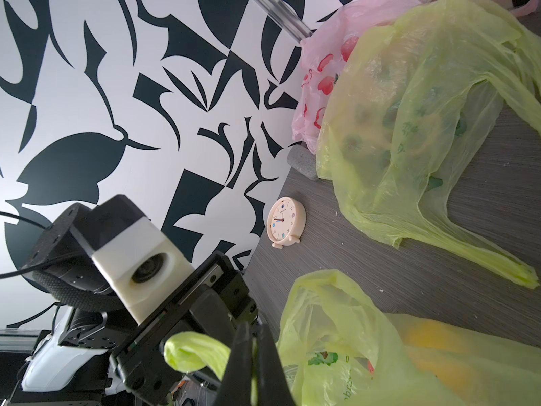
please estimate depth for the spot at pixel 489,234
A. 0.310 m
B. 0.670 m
A
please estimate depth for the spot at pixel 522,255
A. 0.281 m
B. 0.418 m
A
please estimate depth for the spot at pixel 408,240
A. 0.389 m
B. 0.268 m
A
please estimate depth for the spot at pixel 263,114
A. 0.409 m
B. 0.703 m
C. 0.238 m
B
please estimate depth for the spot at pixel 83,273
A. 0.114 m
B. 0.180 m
B
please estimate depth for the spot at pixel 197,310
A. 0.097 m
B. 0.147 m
B
